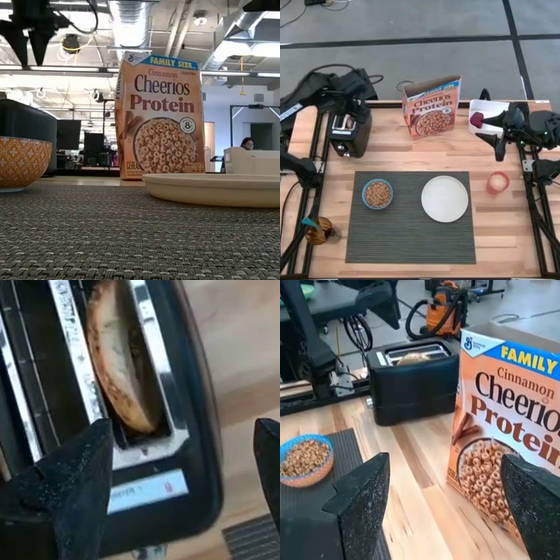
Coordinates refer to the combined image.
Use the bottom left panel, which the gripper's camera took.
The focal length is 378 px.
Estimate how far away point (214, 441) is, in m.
0.196
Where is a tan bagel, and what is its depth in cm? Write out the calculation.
Location: (121, 349)
Edges: (98, 280), (144, 436)
Size in the image = √((144 − 98)² + (436 − 280)²) = 163 px
True size ≈ 8.7 cm
Distance = focal length × true size ÷ size in the image = 378 × 8.7 ÷ 163 = 20.2 cm
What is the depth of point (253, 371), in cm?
34.8
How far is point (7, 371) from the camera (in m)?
0.201
